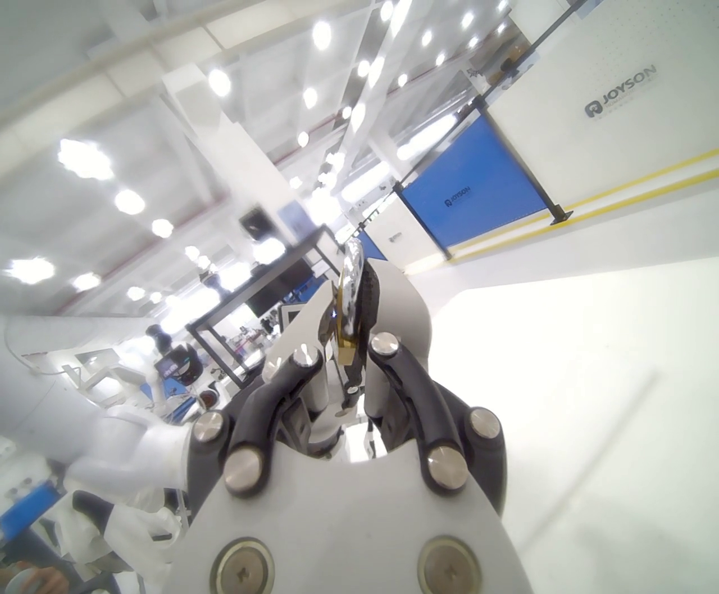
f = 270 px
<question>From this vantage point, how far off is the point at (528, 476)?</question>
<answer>0.25 meters from the camera.</answer>
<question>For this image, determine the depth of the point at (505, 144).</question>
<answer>2.01 meters, roughly.</answer>
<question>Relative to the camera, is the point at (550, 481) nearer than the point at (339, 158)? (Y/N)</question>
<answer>Y.</answer>
